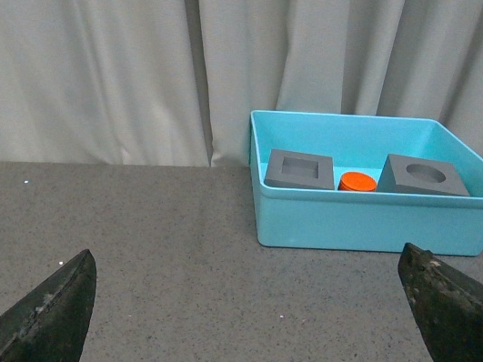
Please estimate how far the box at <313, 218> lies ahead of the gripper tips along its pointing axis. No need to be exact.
~30 cm
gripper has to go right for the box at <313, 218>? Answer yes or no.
yes
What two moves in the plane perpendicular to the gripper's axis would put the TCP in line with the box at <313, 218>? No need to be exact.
right by 12 cm; down by 19 cm
